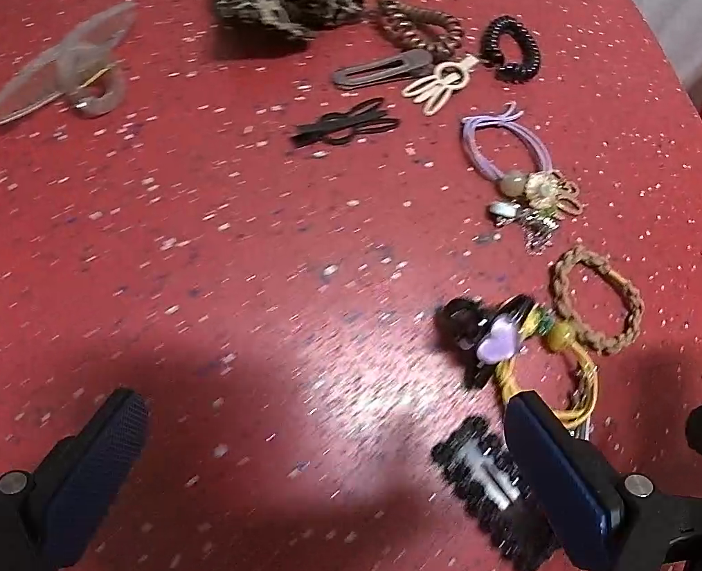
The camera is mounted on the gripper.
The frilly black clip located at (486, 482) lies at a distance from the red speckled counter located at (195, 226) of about 6.4 inches.
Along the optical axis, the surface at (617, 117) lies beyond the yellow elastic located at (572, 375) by 2.5 inches.
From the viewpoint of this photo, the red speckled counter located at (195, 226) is 6.8 inches away.
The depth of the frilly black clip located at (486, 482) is 6.1 inches.
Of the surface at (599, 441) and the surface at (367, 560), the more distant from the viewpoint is the surface at (599, 441).
